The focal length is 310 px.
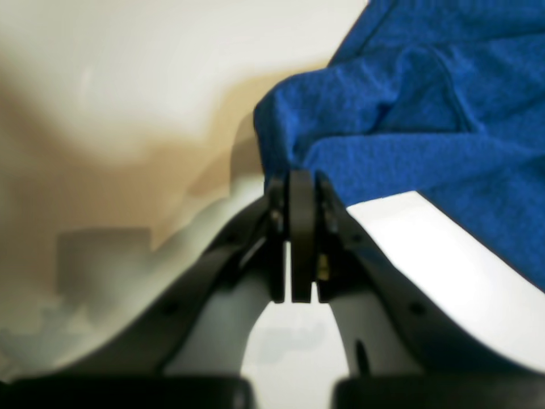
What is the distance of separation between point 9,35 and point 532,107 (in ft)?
1.01

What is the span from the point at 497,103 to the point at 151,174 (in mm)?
208

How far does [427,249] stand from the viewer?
186 millimetres

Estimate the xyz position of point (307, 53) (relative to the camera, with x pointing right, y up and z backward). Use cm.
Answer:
(2.0, 8.4, -17.1)

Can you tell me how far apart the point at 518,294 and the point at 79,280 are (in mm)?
263

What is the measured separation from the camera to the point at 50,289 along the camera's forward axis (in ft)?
0.59

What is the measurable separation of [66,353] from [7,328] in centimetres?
3.5

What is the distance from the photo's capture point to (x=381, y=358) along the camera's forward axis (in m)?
0.06

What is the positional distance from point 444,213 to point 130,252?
18.7cm

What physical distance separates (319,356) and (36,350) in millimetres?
160

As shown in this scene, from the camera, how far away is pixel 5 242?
0.18 meters

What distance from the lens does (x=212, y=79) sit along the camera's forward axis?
0.568ft

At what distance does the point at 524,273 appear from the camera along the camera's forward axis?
0.18 meters

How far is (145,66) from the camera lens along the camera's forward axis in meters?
0.17

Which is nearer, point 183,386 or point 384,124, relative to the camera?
point 183,386

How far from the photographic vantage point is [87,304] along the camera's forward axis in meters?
0.18

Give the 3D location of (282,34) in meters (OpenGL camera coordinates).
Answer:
(0.006, 0.094, -0.171)

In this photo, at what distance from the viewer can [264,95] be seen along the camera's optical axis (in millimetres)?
168

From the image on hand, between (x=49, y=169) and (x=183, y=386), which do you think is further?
(x=49, y=169)

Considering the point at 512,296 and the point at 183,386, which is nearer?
the point at 183,386

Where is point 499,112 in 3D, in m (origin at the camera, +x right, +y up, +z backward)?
(0.140, 0.057, -0.179)
